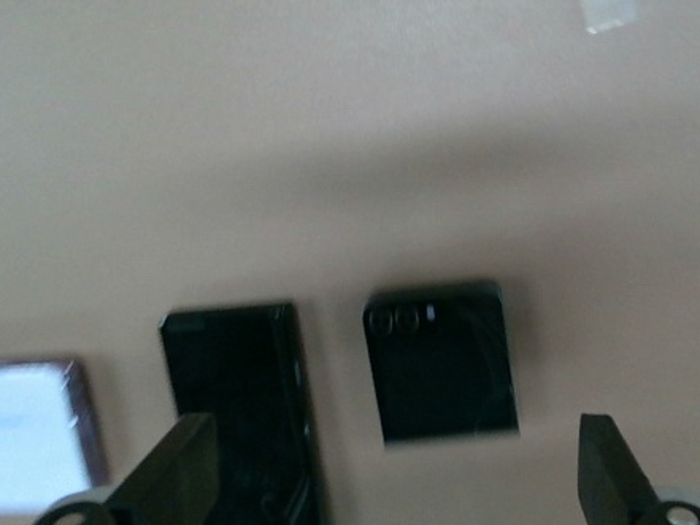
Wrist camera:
(1) Which edge of the image, left or right, should be trimmed inward to remove the pale lavender-white phone located at (11, 433) while keeping the small squarish black phone located at (442, 367)?
[A] right [B] left
Solution: B
(2) Pulling a string tight with the pale lavender-white phone located at (11, 433) as the anchor and the small squarish black phone located at (442, 367) as the far end, which way does it stretch in the image, left or right?
[A] right [B] left
Solution: A
